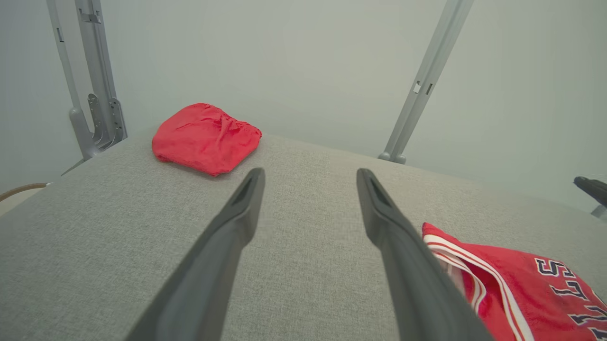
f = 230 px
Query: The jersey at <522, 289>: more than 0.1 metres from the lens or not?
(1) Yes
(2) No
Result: 1
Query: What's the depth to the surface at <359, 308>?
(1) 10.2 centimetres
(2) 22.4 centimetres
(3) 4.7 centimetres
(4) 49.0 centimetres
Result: 2
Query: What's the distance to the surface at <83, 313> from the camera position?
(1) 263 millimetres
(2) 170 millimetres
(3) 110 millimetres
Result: 2
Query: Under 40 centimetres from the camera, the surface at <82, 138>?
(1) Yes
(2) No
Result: 2
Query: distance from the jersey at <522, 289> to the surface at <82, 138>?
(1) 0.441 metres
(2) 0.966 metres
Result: 2
